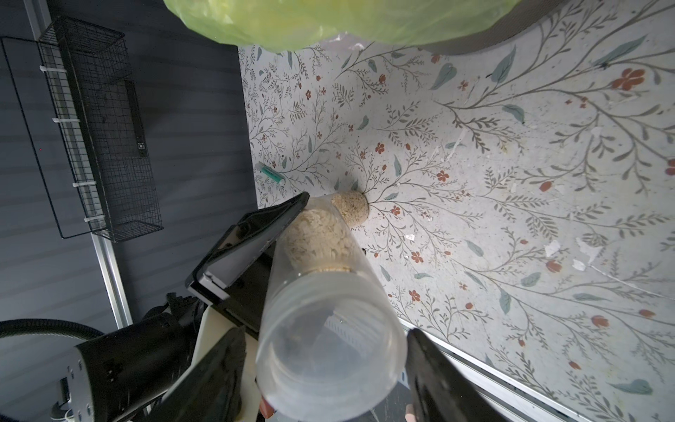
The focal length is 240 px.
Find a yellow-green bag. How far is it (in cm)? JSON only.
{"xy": [284, 25], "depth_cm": 9.2}
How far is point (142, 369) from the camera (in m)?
0.17
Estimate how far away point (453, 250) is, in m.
0.32
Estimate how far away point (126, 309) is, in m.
0.59
